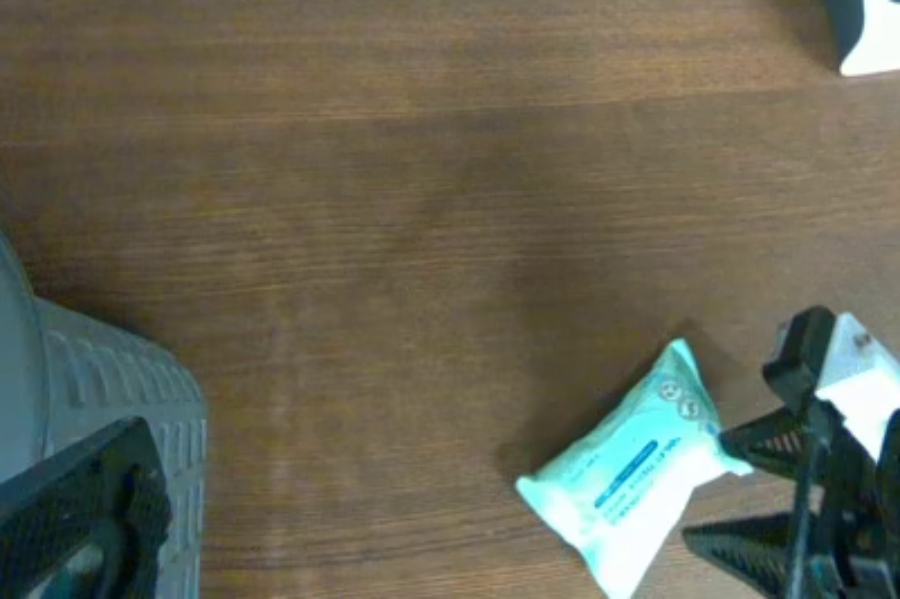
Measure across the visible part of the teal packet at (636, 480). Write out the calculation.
True span ≈ 11.2 cm
Opposite edges: (569, 541), (714, 411)
Apparent span = √((714 - 569)² + (541 - 411)²) = 195 px
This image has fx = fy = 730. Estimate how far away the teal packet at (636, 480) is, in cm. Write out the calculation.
Distance from the camera = focal length · true span / apparent span = 730 · 11.2 / 195 = 41.9 cm
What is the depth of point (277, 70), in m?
0.485
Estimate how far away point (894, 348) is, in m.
0.473
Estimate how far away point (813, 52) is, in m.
0.515
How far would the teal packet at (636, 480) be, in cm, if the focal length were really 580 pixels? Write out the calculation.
Distance from the camera = focal length · true span / apparent span = 580 · 11.2 / 195 = 33.3 cm
